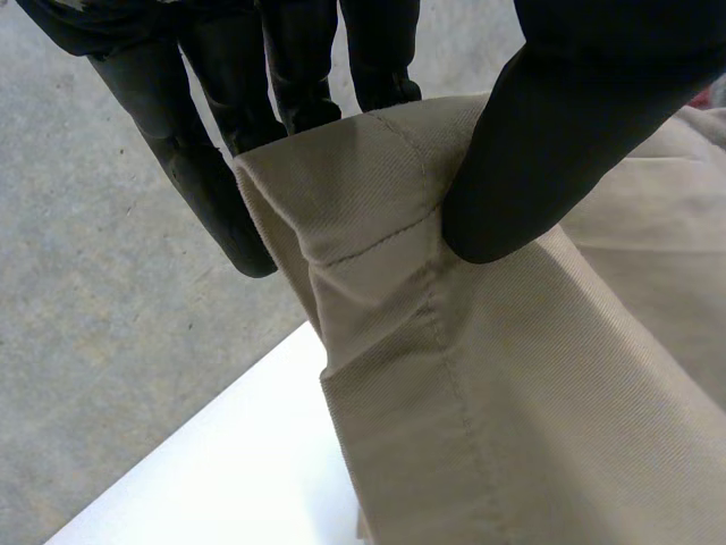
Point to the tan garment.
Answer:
(487,376)

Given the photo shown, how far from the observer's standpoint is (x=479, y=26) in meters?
0.718

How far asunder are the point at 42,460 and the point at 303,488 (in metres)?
0.351

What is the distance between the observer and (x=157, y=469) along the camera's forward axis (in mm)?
540

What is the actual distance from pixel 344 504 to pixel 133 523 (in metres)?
0.263

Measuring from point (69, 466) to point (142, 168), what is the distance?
375 millimetres

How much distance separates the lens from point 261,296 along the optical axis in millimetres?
623

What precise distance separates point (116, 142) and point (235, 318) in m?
0.259

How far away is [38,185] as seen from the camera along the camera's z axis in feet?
1.585

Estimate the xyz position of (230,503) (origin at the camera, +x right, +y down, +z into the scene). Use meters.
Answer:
(-0.129, 0.221, 0.430)

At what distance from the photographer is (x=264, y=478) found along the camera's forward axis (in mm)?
438

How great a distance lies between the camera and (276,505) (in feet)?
1.322

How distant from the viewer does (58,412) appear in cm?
52.8

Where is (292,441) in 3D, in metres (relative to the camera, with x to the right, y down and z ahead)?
(-0.075, 0.172, 0.464)

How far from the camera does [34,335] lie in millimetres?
505
